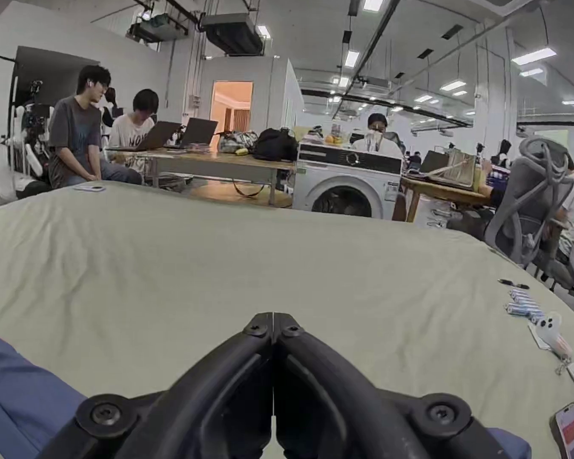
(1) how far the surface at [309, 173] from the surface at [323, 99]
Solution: Best guess: 6945 mm.
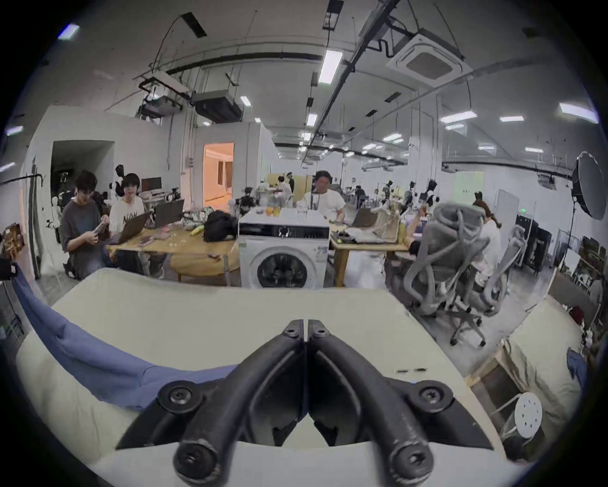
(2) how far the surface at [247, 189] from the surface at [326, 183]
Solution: Best guess: 1060 mm.
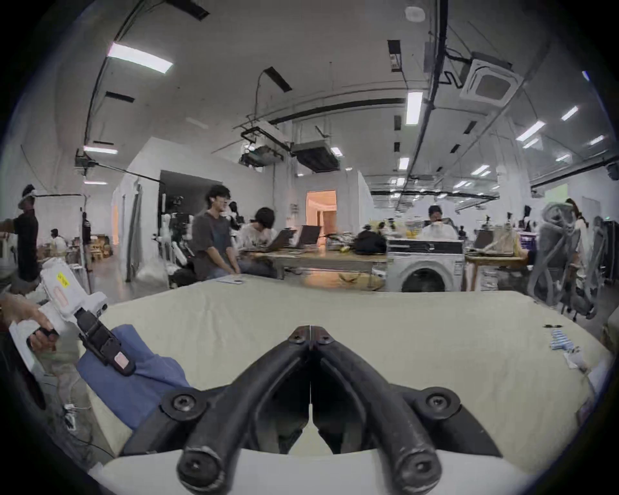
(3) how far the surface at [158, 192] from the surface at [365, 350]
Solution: Best guess: 4419 mm.
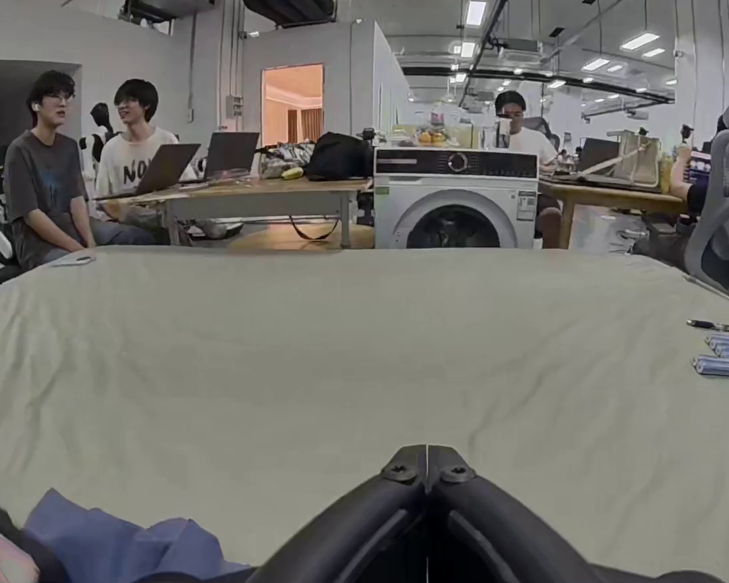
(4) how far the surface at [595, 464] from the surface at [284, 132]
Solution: Best guess: 6664 mm.
